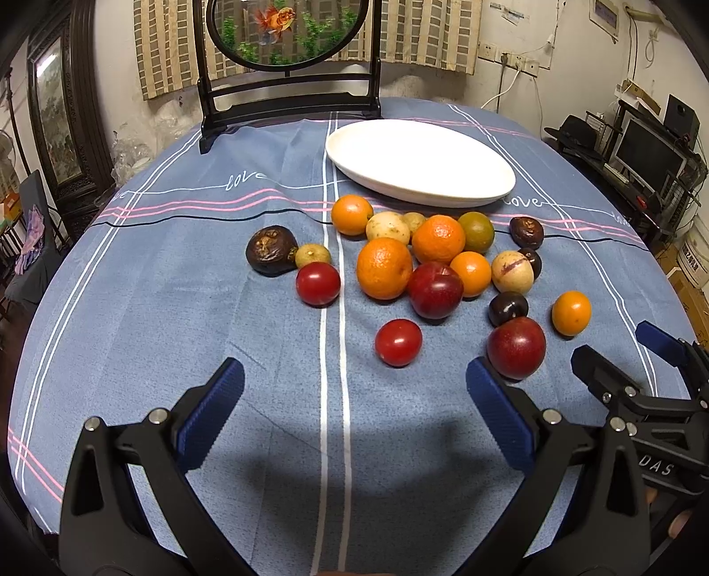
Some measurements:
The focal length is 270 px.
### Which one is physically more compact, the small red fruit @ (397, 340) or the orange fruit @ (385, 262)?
small red fruit

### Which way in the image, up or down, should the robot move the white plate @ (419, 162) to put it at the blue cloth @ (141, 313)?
down

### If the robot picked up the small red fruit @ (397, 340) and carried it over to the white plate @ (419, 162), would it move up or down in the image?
up

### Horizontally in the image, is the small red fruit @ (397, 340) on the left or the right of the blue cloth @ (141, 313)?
right

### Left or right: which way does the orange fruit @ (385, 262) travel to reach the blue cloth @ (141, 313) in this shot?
left

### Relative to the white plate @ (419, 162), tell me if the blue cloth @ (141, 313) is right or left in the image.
left

